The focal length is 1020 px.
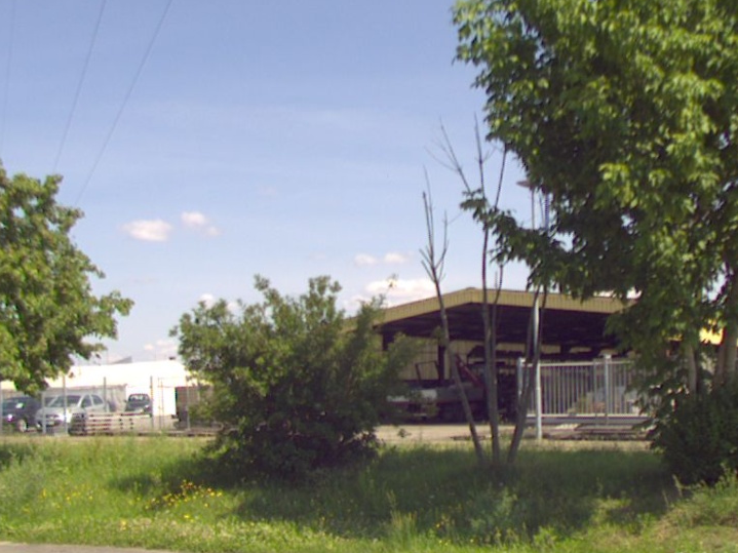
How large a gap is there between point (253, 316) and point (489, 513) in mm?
4560

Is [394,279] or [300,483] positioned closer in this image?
[300,483]

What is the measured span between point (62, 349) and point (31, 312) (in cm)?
81

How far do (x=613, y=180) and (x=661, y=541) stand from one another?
3.54m

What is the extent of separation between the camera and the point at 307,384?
13.9 meters

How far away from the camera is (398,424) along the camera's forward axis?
48.0ft

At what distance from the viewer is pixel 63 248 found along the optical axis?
57.9 feet

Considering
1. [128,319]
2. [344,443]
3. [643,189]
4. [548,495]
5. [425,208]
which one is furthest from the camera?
[128,319]

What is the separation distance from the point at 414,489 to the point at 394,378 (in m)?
1.92

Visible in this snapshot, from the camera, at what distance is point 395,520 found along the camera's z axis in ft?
39.1

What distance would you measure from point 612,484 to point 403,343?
15.1ft

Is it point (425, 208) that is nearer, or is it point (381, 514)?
point (381, 514)

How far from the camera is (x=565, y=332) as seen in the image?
171 ft

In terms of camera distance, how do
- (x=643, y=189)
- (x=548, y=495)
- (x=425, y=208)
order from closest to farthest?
1. (x=643, y=189)
2. (x=548, y=495)
3. (x=425, y=208)

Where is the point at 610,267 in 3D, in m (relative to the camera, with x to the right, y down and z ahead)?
(2.60, -0.08, 11.21)

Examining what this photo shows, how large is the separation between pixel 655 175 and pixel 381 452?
593 cm

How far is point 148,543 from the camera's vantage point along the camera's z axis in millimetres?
11576

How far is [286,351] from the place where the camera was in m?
13.6

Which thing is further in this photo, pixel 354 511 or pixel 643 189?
pixel 354 511

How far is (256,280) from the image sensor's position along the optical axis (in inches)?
509

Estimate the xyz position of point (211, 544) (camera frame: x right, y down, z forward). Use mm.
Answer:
(-1754, 2900, 11134)

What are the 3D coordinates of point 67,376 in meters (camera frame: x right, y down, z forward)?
(-4.97, 1.59, 16.62)

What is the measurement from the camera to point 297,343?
14155 millimetres
